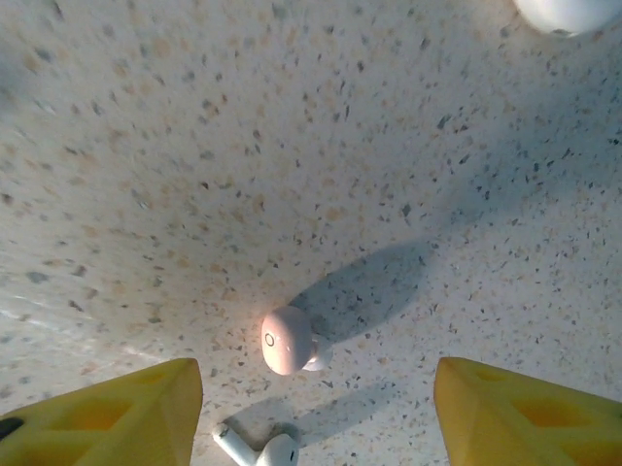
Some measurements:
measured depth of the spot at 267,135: 4.3 in
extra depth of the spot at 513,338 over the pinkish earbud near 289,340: 2.1 in
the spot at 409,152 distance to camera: 4.9 in
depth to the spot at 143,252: 4.1 in
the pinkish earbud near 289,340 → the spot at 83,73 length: 3.4 in
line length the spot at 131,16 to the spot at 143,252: 2.4 in
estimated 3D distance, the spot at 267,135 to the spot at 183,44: 1.2 in
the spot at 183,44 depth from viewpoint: 3.8 in
